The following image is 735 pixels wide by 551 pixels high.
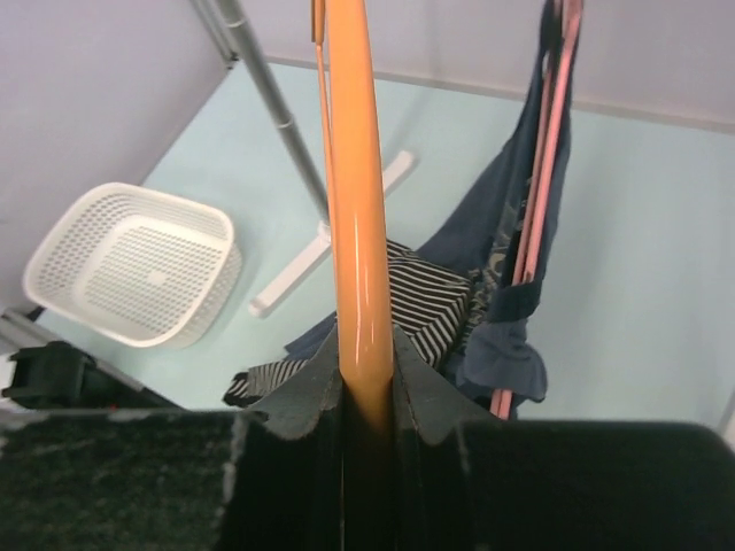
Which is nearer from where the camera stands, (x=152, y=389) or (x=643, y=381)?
(x=643, y=381)

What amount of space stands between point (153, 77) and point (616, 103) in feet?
2.921

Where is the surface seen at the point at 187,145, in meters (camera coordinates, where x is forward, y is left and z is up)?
(0.925, 0.383, 0.276)

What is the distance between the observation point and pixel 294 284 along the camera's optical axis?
0.703 metres

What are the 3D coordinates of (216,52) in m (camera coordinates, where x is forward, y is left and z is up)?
(1.039, 0.365, 0.529)

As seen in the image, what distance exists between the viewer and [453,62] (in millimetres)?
823

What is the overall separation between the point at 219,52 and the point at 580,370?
102.0 cm

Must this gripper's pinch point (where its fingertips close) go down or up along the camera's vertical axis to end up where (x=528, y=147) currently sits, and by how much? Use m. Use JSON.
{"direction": "up", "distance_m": 0.134}

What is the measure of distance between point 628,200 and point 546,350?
27.0cm

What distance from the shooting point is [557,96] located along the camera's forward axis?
0.665 ft

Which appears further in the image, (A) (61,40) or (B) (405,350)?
(A) (61,40)

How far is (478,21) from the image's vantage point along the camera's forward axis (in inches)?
28.71

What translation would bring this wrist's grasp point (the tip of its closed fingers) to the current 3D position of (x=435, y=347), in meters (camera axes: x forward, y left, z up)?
(0.370, -0.074, -0.063)

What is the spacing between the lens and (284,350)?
66.6 centimetres

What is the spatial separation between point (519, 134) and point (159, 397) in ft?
2.016

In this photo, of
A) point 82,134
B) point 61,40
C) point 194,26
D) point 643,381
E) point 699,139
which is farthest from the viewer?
point 194,26

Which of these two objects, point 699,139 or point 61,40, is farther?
point 61,40

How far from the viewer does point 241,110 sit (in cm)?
93.8

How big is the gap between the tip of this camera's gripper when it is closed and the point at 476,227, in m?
0.473

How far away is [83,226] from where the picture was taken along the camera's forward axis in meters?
0.795

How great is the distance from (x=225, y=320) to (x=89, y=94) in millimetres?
515

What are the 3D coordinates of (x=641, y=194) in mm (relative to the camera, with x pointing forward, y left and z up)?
(662, -400, 125)

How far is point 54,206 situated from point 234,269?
16.22 inches

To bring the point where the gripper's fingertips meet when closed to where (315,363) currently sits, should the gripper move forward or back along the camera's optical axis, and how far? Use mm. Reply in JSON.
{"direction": "back", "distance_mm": 46}

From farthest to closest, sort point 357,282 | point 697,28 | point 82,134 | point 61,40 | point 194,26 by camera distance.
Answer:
point 194,26
point 82,134
point 61,40
point 697,28
point 357,282

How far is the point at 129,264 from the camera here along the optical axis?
0.797 m

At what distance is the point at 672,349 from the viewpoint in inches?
21.89
